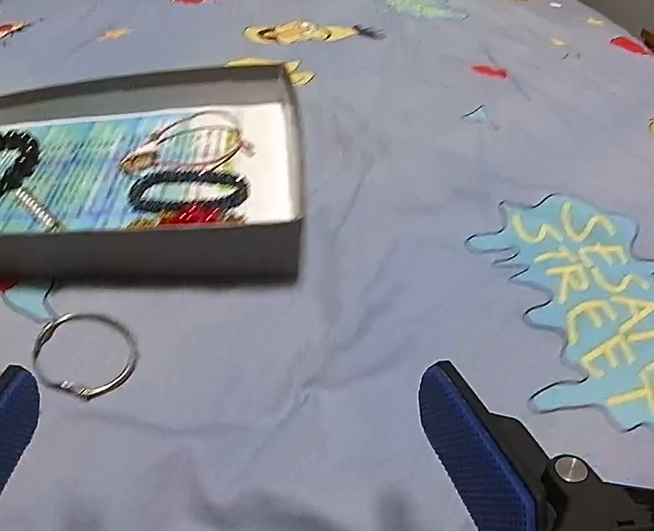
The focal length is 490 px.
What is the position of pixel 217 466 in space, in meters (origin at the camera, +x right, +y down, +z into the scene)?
(-0.037, 0.072, 0.160)

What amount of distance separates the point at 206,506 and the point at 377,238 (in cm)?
15.9

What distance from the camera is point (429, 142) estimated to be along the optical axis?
33.2cm

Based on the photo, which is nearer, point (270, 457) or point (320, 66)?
point (270, 457)

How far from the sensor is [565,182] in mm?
306

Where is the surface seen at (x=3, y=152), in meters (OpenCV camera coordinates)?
(-0.256, -0.091, 0.318)

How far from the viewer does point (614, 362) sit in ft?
0.667

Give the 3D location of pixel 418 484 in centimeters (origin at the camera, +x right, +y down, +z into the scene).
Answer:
(3.6, 7.8, 16.1)

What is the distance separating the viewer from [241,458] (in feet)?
0.536

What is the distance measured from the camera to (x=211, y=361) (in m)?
0.197

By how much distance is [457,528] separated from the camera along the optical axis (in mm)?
149

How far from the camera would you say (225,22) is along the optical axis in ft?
1.795

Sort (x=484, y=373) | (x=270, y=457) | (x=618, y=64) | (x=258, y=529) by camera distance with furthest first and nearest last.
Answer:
(x=618, y=64) > (x=484, y=373) > (x=270, y=457) > (x=258, y=529)

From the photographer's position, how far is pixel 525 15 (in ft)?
2.121

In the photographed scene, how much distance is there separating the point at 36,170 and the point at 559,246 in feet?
1.141

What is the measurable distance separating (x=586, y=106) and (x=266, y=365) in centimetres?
39.8

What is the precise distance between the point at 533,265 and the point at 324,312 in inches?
4.64

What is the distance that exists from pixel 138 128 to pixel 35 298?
175 millimetres

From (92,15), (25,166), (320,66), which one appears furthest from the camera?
(92,15)

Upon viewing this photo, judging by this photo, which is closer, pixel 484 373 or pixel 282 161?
pixel 484 373

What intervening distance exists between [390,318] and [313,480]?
8.4 cm

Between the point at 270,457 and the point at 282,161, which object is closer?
the point at 270,457

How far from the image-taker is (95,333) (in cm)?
20.0
